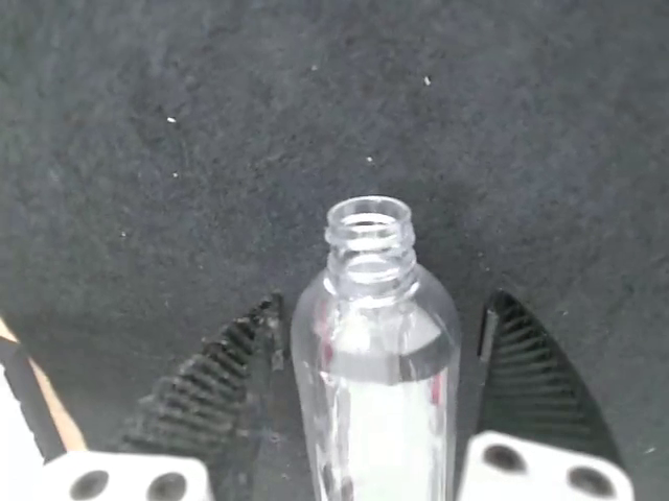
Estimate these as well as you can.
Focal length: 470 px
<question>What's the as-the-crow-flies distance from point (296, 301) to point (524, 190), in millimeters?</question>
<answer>67 millimetres</answer>
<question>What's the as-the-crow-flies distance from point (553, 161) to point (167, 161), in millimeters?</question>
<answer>94 millimetres</answer>
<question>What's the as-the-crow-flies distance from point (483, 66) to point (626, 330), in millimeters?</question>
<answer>86 millimetres</answer>
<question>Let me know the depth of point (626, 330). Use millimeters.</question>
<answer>134 millimetres</answer>
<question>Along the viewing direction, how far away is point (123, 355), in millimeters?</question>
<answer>146 millimetres</answer>
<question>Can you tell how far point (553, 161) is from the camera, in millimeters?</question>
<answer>113 millimetres</answer>
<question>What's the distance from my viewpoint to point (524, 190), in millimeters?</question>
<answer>117 millimetres</answer>
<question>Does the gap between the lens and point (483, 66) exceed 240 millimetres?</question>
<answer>No</answer>
